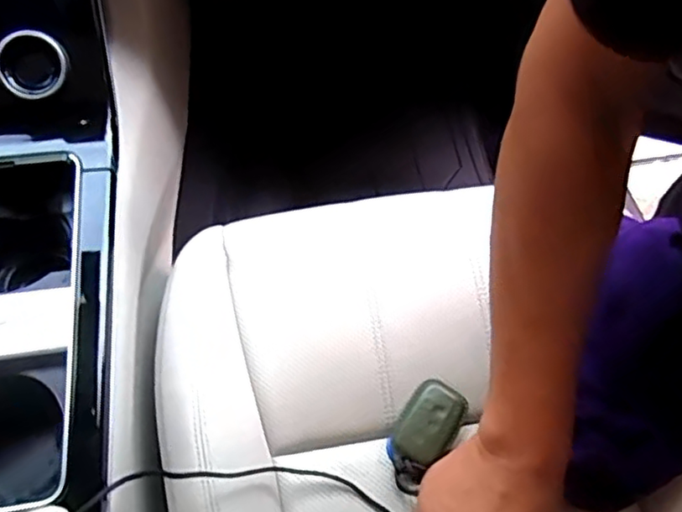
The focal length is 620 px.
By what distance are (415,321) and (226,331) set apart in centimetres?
18.3

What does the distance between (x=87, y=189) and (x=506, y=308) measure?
33.4cm

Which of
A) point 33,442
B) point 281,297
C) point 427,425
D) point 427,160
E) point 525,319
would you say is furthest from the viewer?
point 427,160

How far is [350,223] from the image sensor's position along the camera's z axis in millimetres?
630

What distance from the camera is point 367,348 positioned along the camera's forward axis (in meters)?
0.594

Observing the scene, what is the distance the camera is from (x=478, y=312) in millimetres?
615

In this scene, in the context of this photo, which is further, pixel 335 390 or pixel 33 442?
pixel 335 390

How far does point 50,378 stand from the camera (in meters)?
0.427

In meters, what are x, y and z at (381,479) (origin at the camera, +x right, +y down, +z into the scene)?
(0.035, 0.194, 0.537)

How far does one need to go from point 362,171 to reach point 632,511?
0.730 metres

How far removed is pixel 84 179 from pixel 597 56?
0.379m

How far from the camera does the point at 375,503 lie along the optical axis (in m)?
0.525

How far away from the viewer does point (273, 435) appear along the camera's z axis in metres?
0.545

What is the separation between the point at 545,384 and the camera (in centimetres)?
39.6

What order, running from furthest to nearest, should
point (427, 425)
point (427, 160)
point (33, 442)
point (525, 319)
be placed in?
point (427, 160) > point (427, 425) > point (33, 442) > point (525, 319)

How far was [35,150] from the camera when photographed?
491 millimetres

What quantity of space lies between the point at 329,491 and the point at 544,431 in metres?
0.203

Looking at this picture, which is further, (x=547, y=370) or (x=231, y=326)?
(x=231, y=326)

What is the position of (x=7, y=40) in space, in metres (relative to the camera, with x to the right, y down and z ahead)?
(-0.258, -0.166, 0.478)

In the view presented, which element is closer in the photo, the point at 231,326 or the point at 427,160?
the point at 231,326

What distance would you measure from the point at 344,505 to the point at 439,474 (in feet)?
0.320

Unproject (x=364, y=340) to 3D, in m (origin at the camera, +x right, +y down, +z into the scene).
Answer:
(0.023, 0.081, 0.597)

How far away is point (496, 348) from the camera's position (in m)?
0.410
